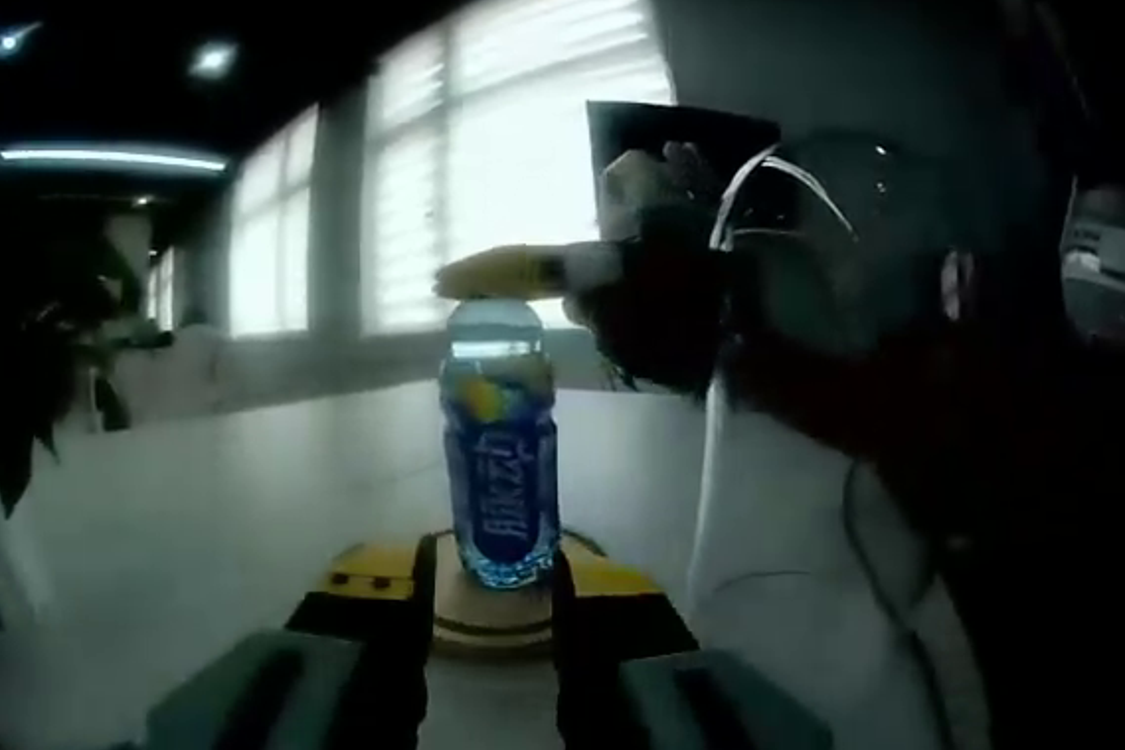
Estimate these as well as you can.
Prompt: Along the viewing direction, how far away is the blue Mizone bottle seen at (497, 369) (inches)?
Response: Roughly 9.1 in.

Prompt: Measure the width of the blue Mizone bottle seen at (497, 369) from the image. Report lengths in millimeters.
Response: I'd say 66 mm.

